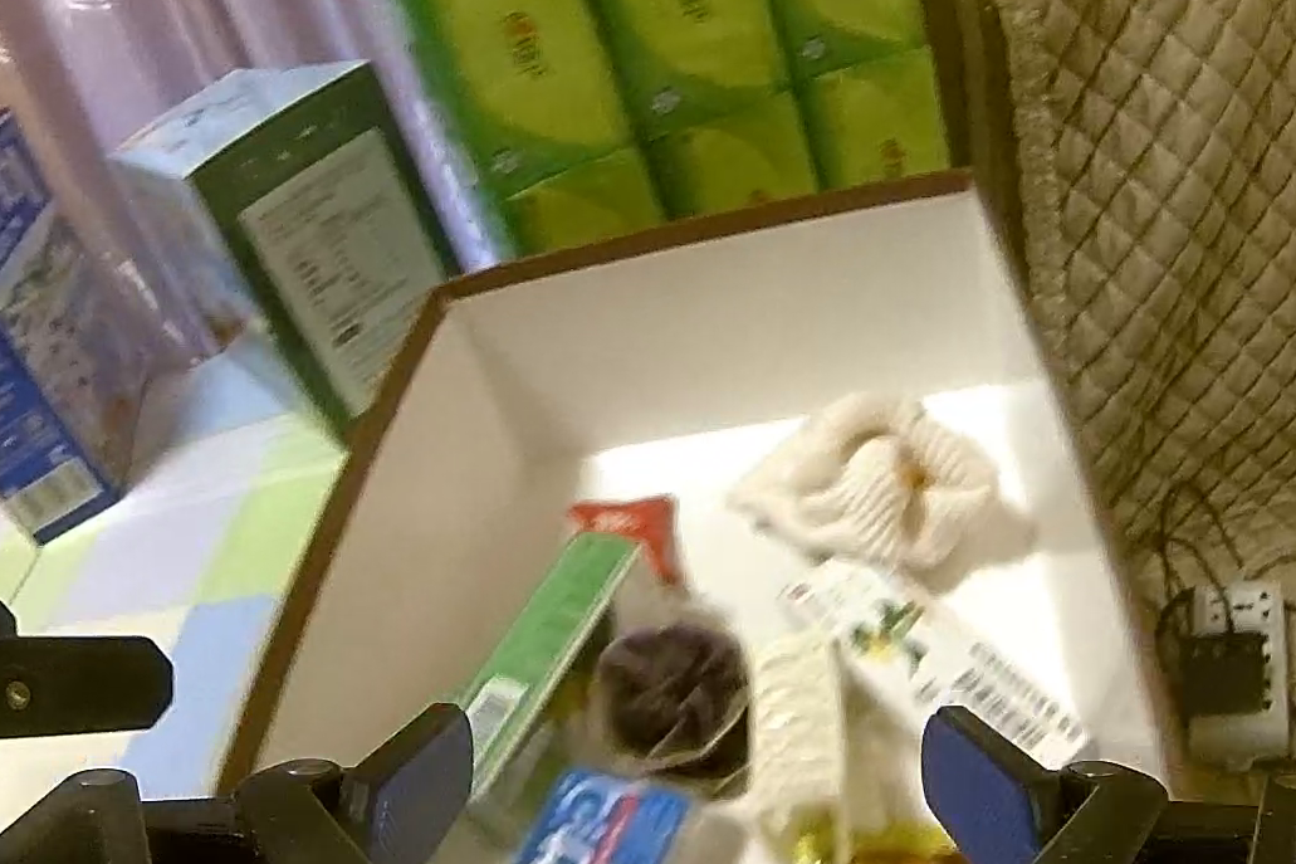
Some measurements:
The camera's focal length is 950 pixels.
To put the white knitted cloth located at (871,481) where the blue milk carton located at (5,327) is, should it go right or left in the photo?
left

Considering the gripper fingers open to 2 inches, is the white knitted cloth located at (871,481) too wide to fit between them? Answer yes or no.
yes

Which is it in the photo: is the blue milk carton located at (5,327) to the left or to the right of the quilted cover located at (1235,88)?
left

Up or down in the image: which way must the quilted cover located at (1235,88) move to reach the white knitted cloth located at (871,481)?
down

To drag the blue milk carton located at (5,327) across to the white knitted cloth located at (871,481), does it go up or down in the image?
down

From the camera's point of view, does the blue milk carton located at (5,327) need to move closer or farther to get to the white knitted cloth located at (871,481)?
closer

